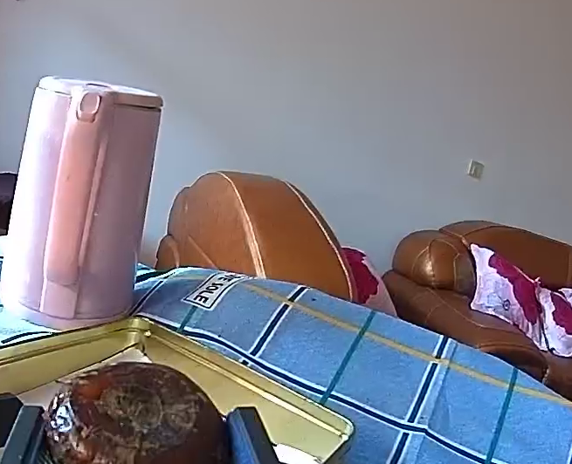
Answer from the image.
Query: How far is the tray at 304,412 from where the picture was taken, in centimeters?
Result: 34.1
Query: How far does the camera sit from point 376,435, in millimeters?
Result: 407
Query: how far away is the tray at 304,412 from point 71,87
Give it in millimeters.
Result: 321
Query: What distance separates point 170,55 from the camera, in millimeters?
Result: 2398
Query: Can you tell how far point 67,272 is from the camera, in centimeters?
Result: 40.0
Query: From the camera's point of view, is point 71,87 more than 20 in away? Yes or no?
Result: No
